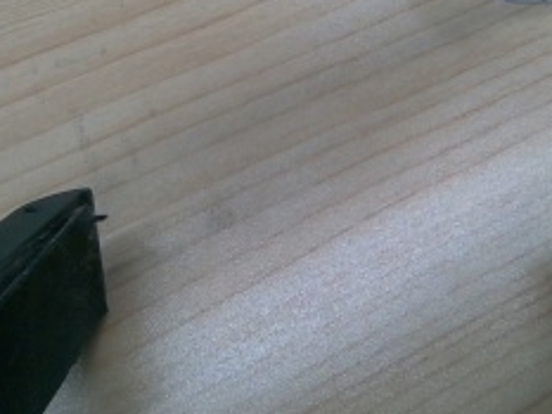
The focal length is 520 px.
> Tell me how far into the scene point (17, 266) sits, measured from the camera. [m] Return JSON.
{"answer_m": 0.067}
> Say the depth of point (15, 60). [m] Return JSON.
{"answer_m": 0.122}
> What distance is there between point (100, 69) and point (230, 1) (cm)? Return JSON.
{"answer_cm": 3.7}
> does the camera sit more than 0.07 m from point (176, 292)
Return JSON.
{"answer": true}
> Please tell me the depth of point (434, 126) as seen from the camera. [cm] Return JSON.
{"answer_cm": 11.1}
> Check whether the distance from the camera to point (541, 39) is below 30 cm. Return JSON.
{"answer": true}
